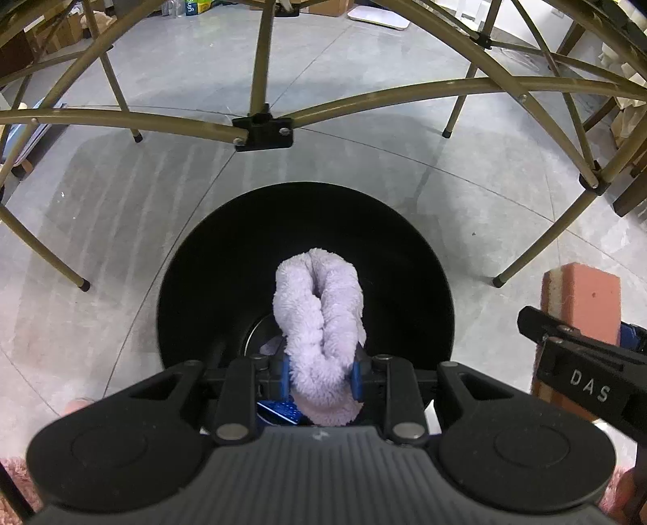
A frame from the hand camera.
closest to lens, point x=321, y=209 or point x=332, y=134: point x=321, y=209
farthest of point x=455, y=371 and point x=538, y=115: point x=538, y=115
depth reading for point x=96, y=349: 0.424 meters
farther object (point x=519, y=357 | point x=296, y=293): point x=519, y=357
